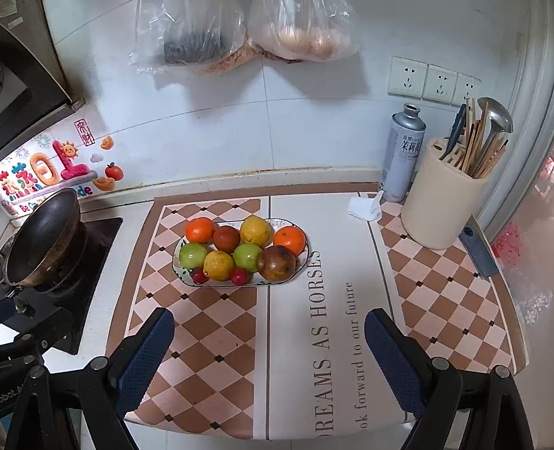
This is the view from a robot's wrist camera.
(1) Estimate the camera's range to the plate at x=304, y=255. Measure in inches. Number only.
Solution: 19.0
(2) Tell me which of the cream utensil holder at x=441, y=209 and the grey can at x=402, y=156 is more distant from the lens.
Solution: grey can
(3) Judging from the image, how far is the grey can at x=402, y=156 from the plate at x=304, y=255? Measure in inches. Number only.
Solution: 12.2
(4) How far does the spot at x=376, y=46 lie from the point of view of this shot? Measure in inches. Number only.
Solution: 15.0
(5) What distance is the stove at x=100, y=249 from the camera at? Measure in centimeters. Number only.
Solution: 55.8
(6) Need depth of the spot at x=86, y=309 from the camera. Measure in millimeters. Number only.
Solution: 439
